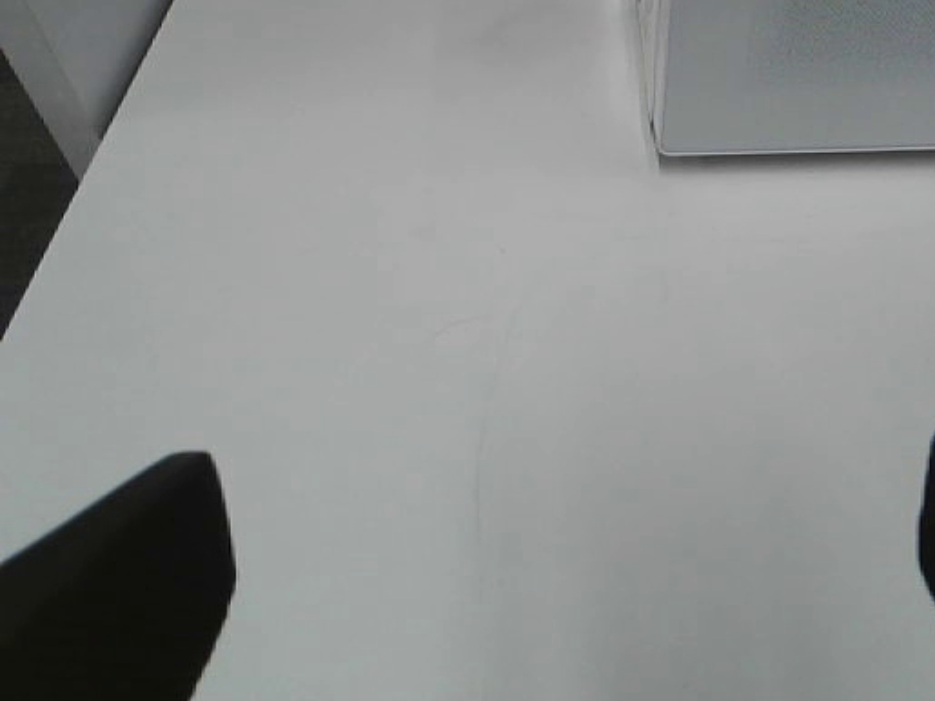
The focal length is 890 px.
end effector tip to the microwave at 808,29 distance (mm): 403
